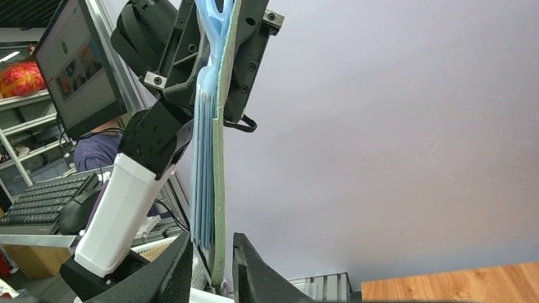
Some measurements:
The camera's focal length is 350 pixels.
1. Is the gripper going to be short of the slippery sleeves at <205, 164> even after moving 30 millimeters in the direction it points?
No.
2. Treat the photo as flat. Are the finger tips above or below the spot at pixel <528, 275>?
Above.
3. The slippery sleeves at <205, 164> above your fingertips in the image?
Yes.
